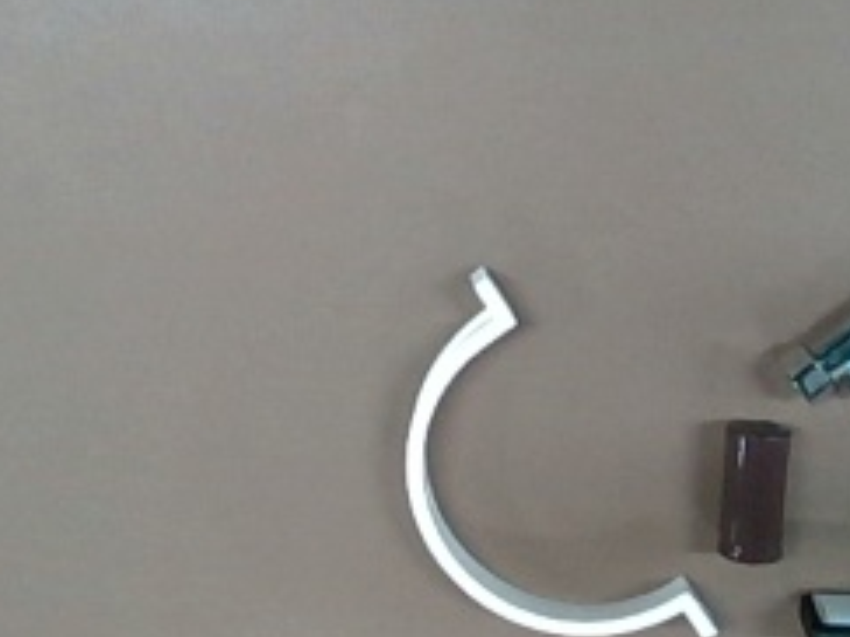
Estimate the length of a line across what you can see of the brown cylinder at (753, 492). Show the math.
Physical span ≈ 6.5 cm
Endpoints: (748, 562), (759, 423)
Span in the image = sqrt((759 - 748)^2 + (562 - 423)^2) = 139 px
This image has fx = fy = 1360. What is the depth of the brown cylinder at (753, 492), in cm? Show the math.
Distance = focal length * physical span / span in the image = 1360 * 6.5 / 139 = 63.6 cm
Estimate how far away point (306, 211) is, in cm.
62.4
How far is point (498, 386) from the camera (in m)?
0.633
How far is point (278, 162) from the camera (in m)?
0.621
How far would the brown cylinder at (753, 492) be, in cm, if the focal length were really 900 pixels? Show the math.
Distance = focal length * physical span / span in the image = 900 * 6.5 / 139 = 42.1 cm
